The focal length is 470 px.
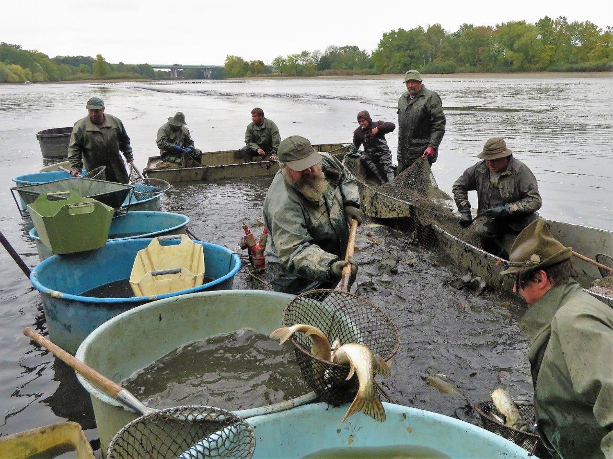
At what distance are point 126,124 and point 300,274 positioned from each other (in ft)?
94.9

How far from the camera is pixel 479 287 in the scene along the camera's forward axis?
239 inches

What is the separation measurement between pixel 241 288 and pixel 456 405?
3459 millimetres

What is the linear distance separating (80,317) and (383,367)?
295 cm

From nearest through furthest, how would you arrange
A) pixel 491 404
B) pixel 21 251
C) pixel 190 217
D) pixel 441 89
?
pixel 491 404 < pixel 21 251 < pixel 190 217 < pixel 441 89

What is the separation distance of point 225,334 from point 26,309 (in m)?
3.06

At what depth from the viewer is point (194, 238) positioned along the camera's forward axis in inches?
302

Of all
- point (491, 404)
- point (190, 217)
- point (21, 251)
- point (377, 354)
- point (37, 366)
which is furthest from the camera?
point (190, 217)

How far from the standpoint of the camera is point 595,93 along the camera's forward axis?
34951 mm

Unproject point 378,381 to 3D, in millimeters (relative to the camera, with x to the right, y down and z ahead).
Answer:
(684, 1446, 4473)

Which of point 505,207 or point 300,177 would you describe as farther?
point 505,207

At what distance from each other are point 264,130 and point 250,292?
9.35 m

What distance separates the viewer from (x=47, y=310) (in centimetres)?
437

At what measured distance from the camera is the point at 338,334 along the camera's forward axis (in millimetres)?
3414

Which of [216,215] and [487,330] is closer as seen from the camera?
[487,330]

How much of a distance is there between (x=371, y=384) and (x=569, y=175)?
1330 centimetres

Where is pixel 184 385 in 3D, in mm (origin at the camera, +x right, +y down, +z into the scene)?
(-1002, 1281, 3851)

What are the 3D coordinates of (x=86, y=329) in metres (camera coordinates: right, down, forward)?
(-1.98, 0.90, 4.23)

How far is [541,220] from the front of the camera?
255 cm

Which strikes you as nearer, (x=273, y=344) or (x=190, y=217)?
(x=273, y=344)

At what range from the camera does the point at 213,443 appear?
2406mm

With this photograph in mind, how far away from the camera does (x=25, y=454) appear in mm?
2821

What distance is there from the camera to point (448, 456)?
2.66 metres
